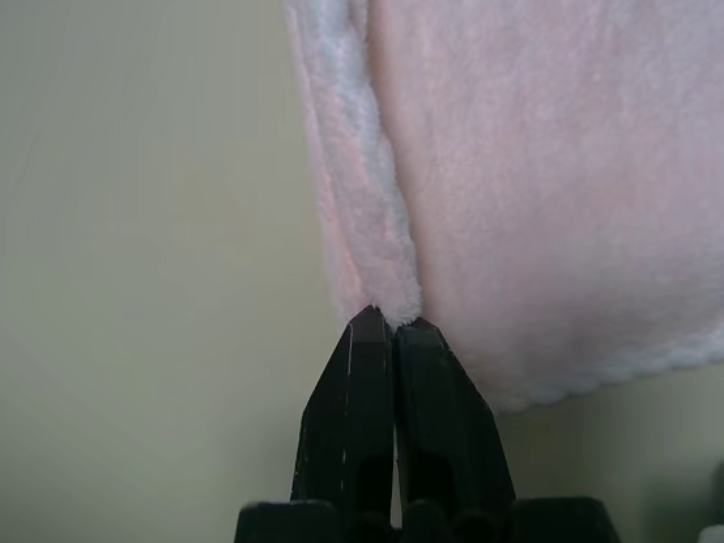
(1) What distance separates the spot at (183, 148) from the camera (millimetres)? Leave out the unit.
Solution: 137
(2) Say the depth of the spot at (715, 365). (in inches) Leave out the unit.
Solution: 5.3
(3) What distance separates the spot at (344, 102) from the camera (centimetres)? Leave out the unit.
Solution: 12.5
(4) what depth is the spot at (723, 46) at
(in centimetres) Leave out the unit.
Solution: 13.1
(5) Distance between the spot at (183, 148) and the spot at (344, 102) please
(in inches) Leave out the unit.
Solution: 1.8
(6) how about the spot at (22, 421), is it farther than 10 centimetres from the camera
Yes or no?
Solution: yes
